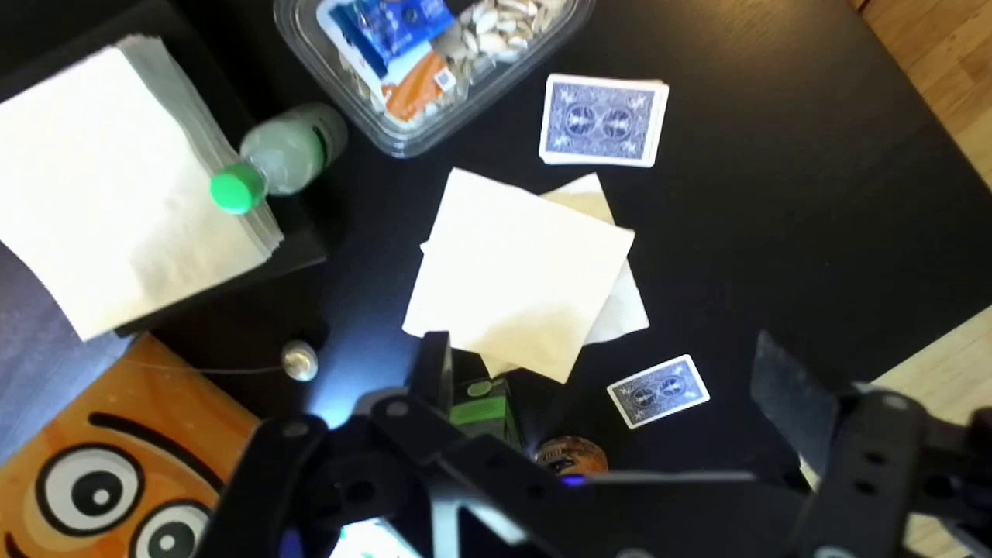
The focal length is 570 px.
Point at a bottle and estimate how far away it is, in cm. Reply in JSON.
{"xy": [294, 144], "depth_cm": 36.9}
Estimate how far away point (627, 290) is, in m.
0.52
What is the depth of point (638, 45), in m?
0.43
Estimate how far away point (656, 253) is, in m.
0.51
